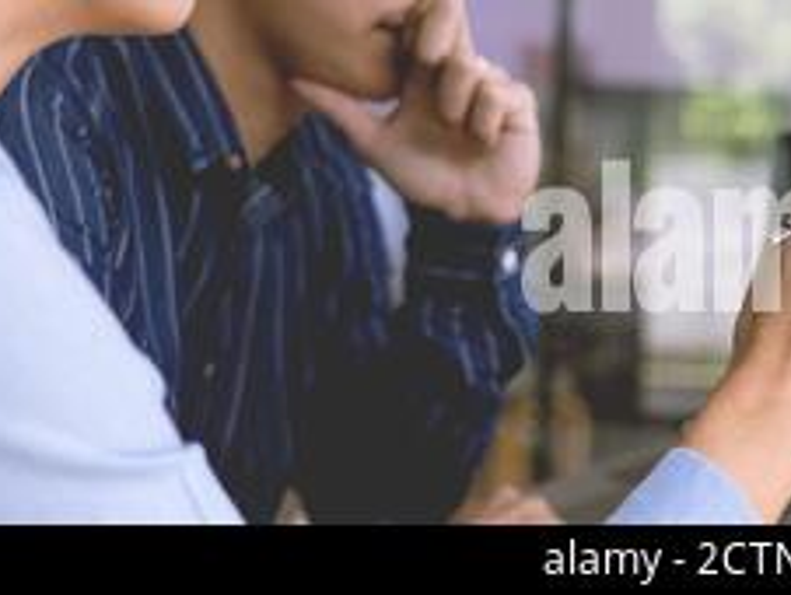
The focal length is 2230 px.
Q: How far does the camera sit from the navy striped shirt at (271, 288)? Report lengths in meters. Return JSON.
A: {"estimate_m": 1.23}
